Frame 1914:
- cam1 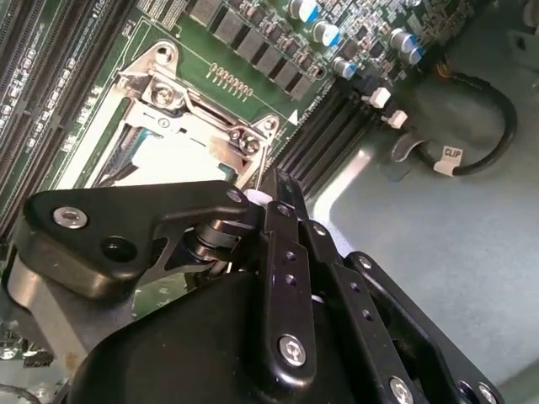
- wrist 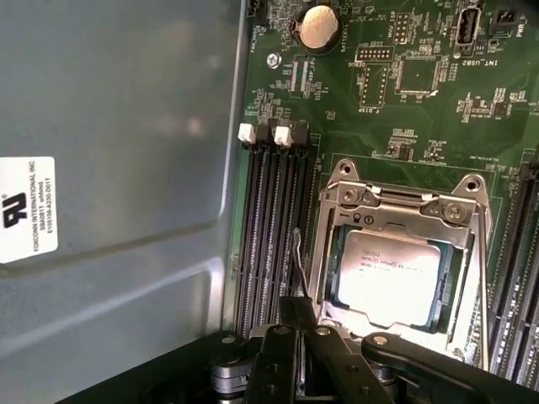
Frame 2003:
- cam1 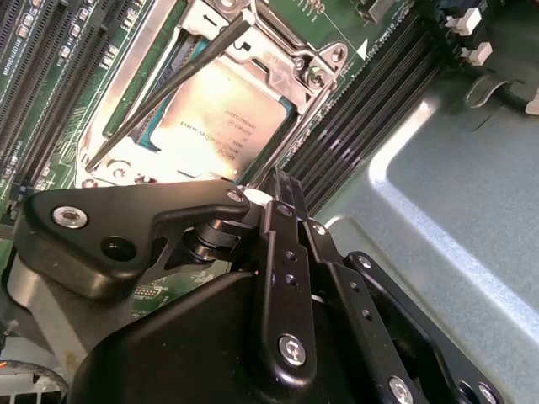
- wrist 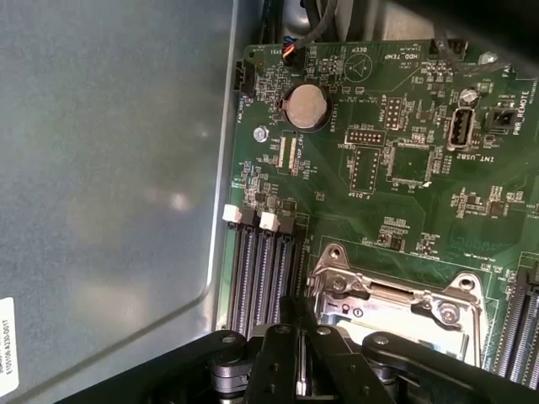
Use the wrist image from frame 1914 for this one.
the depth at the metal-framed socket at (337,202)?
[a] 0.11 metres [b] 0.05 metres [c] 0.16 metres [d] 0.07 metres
c

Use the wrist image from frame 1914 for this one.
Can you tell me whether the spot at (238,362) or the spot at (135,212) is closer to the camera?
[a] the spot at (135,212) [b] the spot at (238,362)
b

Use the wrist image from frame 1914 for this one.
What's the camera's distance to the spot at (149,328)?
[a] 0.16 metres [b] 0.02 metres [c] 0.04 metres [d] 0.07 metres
a

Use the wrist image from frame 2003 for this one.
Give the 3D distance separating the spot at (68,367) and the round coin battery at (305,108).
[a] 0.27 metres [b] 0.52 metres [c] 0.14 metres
c

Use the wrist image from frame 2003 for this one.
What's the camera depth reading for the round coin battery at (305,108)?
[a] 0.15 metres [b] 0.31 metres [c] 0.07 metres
a

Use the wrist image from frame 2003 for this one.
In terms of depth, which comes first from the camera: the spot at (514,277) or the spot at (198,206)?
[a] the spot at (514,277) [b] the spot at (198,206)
a

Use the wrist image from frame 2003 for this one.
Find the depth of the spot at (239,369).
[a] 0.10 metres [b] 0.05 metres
a

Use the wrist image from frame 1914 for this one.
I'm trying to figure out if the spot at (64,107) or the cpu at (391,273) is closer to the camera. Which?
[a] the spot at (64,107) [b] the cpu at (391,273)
a

